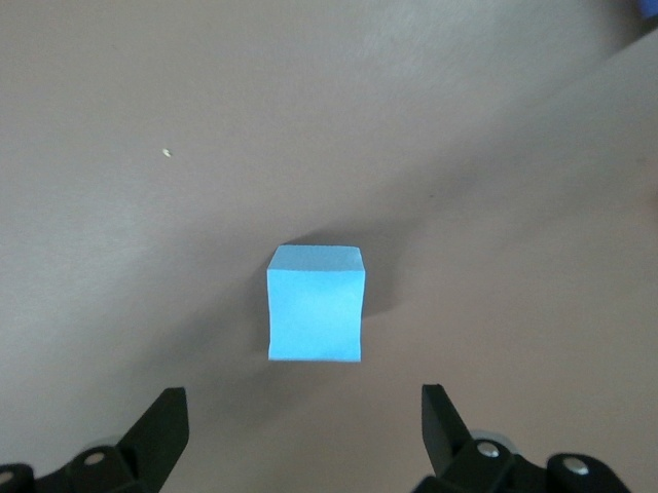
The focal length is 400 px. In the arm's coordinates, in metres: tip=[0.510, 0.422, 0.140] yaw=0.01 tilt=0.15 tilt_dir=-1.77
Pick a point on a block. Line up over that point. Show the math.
Block: pixel (316, 304)
Where the gripper would land: (313, 331)
Gap right in the image ≈ 0.002 m
Gap up in the image ≈ 0.015 m
Image right, in the arm's axes = (cos(yaw), sin(yaw)) = (cos(0.01), sin(0.01)) = (1.000, 0.010)
Image up, in the arm's axes = (-sin(yaw), cos(yaw)) = (-0.010, 1.000)
Move = gap right × image right + gap up × image up = 0.002 × (1.000, 0.010) + 0.015 × (-0.010, 1.000) = (0.002, 0.015) m
New position = tip + move = (0.510, 0.422) + (0.002, 0.015) = (0.512, 0.437) m
Distance to move = √(0.002² + 0.015²) = 0.015 m
Lined up already (within 0.02 m)? 0.015 < 0.02, so yes
